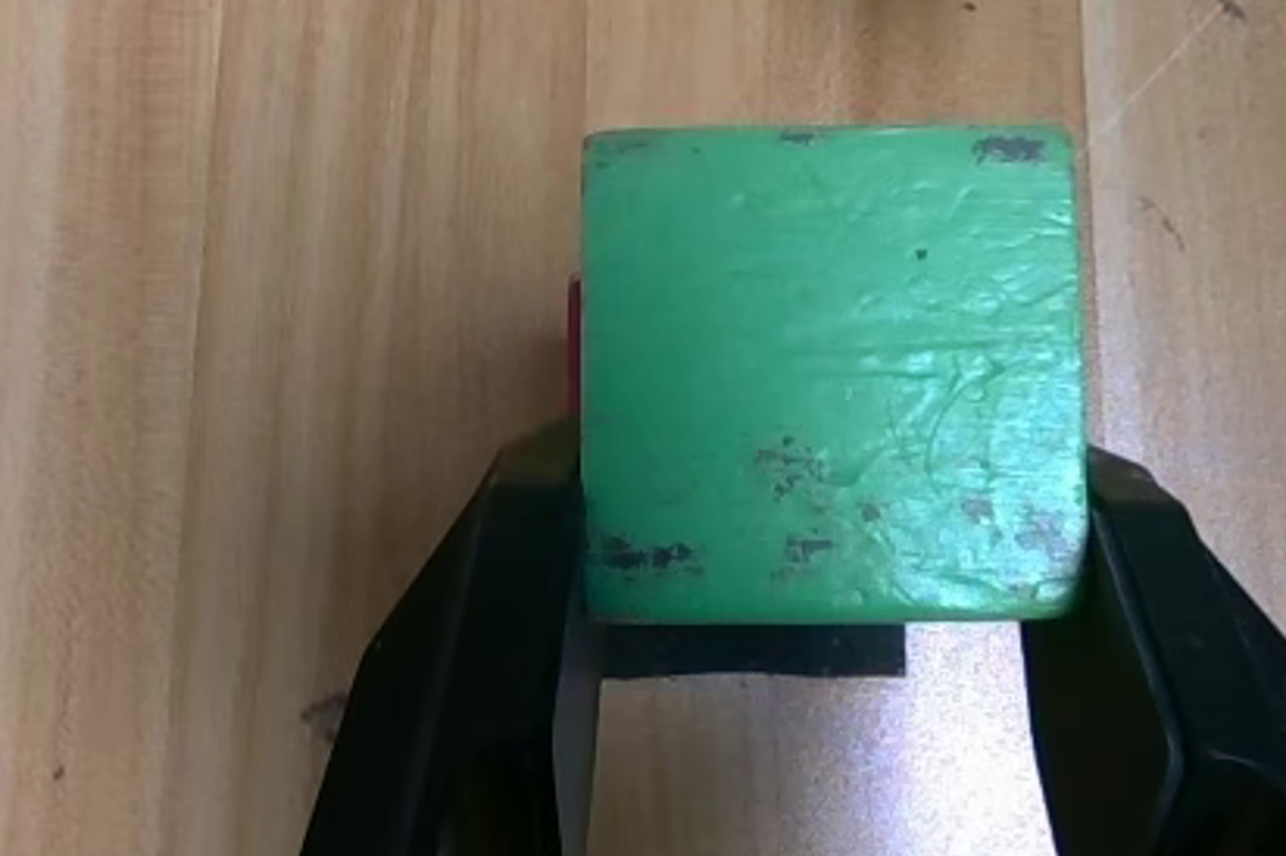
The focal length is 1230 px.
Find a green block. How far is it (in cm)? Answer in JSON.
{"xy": [838, 329], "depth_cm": 9.2}
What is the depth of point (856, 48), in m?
0.20
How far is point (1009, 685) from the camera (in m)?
0.18
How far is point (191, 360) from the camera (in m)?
0.18
